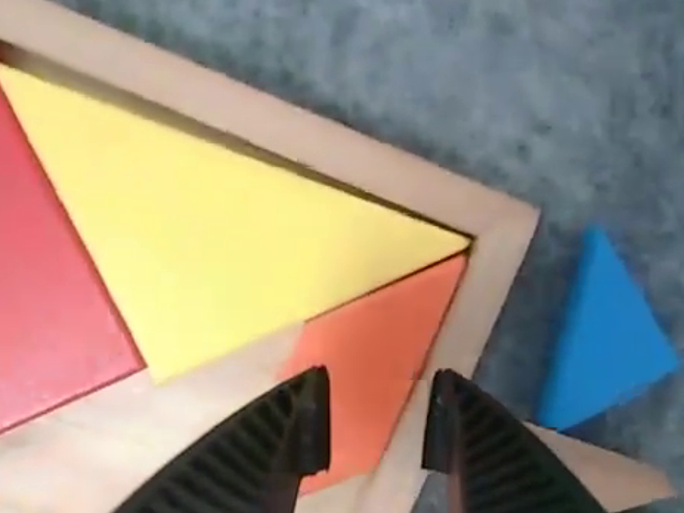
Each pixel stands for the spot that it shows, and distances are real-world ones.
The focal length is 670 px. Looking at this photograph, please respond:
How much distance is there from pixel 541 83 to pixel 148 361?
99mm

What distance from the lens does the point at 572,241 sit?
14.3cm

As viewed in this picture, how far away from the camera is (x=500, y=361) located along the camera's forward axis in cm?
14.7

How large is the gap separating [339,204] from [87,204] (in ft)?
0.162

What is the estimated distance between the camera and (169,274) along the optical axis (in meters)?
0.135

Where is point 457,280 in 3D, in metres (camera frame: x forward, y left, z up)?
(0.134, -0.023, -0.005)

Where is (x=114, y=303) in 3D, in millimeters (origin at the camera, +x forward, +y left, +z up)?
(137, 46, -10)

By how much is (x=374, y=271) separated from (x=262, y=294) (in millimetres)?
23

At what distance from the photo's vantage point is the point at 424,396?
138mm

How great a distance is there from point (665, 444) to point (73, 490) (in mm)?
132

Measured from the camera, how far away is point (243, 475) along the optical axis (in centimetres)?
9.6

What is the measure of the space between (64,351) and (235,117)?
0.059 metres

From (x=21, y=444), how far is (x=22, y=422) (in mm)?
12

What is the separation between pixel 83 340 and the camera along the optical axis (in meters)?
0.137

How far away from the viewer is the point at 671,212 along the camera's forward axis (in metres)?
0.141

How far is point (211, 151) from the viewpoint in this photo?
132 millimetres

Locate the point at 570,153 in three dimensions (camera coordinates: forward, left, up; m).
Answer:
(0.141, -0.048, 0.022)

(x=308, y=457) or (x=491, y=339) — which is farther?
(x=491, y=339)

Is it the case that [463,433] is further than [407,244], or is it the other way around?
[407,244]

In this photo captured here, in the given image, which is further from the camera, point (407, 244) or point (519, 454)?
point (407, 244)

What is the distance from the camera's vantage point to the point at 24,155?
5.28 inches
